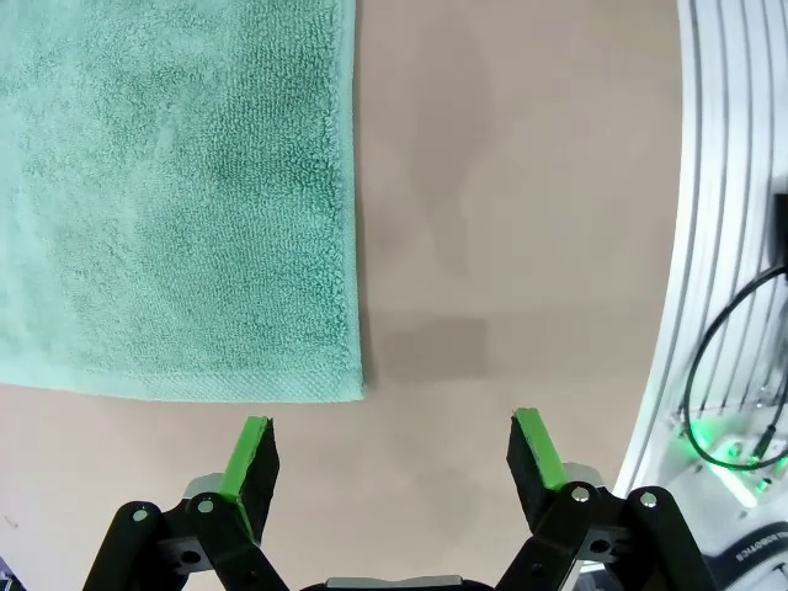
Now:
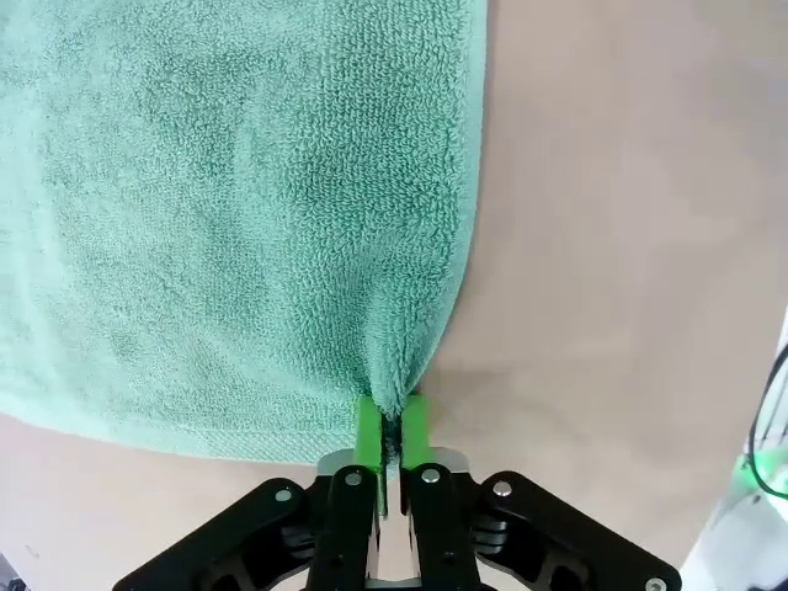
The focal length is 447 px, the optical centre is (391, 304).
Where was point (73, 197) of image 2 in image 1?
[46, 184]
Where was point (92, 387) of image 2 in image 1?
[57, 342]
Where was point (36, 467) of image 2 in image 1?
[8, 425]
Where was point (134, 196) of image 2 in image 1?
[94, 182]
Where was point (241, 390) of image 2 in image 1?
[168, 339]
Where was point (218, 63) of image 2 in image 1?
[154, 78]
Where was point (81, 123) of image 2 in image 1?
[54, 125]
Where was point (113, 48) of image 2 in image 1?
[79, 66]
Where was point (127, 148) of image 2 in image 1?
[89, 144]
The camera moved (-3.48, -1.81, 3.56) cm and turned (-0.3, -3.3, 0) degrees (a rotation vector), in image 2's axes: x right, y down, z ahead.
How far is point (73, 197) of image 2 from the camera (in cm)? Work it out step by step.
Match in image 1: (46, 184)
Lens distortion: too large to triangulate
Estimated depth ≈ 14.1 cm
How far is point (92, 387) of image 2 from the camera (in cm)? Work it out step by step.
Match in image 1: (57, 342)
Lens distortion: too large to triangulate
Estimated depth ≈ 17.2 cm
